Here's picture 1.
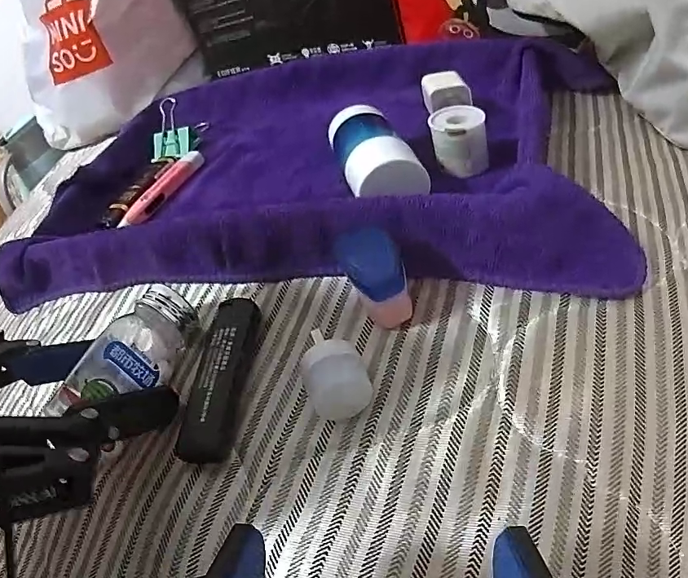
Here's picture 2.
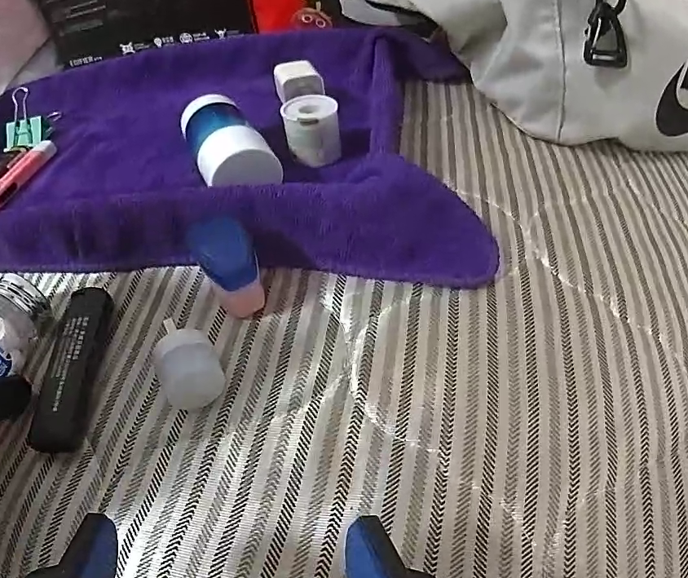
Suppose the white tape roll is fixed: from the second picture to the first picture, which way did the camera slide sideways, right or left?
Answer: left
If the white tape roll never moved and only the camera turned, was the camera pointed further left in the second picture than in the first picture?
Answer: no
